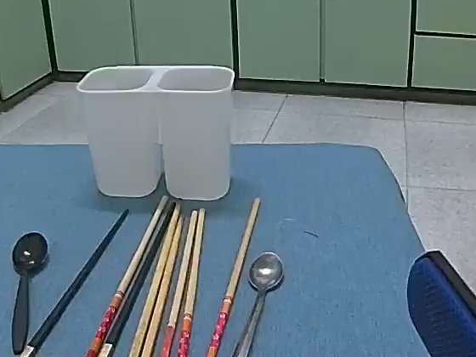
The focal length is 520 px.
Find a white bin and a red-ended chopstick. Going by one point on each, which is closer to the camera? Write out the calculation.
White bin: pixel (119, 99), depth ≈ 48.3 cm
Red-ended chopstick: pixel (241, 252), depth ≈ 43.4 cm
Compare the depths: 43.4 < 48.3
Closer: red-ended chopstick
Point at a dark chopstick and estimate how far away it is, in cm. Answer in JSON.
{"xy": [53, 317], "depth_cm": 36.6}
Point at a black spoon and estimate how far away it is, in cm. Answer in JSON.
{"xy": [29, 252], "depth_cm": 42.9}
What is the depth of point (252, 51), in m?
2.16
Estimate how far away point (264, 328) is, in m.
0.35
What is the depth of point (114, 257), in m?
0.44
